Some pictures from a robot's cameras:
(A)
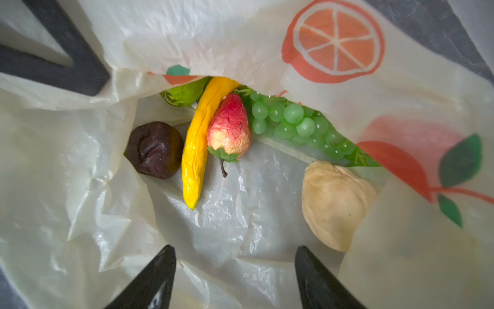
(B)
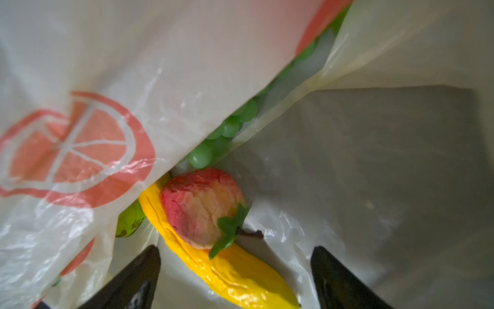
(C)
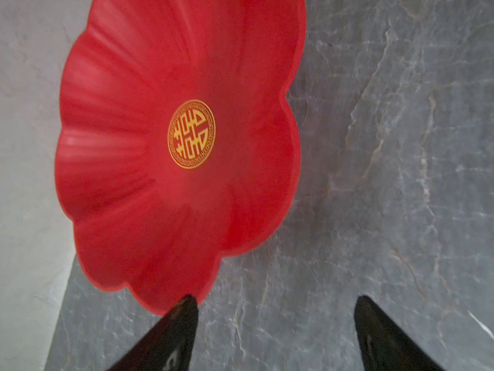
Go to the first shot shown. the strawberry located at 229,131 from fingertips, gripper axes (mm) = left 5, up 29 and forward 103
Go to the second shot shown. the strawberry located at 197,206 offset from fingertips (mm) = left 23, up 12 and forward 22
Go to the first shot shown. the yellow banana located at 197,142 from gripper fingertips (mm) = 122
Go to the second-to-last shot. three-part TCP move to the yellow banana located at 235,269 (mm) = right 0, down 34 and forward 12
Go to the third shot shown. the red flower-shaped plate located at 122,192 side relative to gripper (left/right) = left
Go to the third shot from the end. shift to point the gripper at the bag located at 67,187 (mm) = left 132 and up 4
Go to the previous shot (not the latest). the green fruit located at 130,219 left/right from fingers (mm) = left 97
